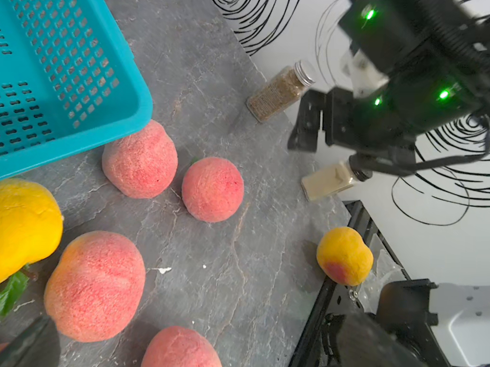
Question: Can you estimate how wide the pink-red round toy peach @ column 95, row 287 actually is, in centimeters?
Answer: roughly 6.7 centimeters

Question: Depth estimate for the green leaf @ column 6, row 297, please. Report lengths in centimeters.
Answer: 24.1 centimeters from the camera.

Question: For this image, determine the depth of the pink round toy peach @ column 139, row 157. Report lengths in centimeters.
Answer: Looks like 30.8 centimeters.

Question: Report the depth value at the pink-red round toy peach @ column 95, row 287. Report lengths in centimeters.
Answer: It's 23.0 centimeters away.

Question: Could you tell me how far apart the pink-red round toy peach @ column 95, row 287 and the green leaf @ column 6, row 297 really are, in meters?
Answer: Straight line: 0.072 meters.

